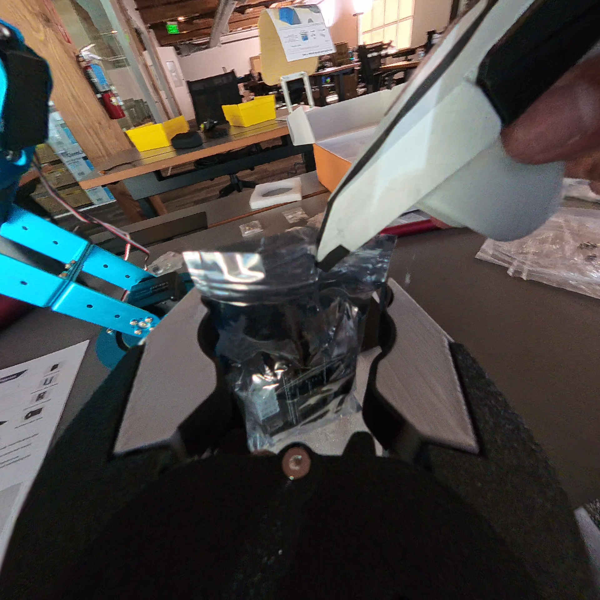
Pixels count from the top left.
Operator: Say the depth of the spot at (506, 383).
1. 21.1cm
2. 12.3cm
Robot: 1
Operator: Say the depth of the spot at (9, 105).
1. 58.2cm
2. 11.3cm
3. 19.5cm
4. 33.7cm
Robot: 2
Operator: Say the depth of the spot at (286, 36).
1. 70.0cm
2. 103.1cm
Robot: 2
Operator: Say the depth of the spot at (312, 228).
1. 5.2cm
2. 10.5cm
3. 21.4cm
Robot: 2
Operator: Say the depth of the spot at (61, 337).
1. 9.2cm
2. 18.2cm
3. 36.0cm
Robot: 3
